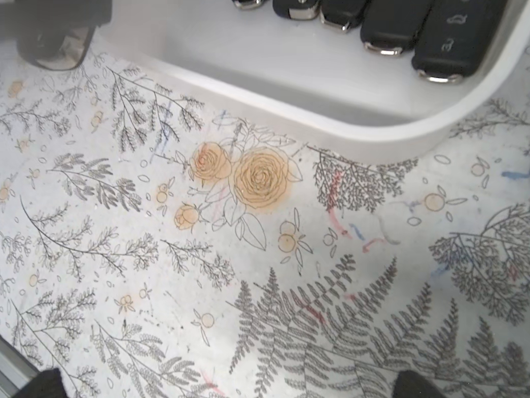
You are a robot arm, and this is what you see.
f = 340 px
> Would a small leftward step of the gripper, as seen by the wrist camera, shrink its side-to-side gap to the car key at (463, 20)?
no
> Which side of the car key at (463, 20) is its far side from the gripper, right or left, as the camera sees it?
right
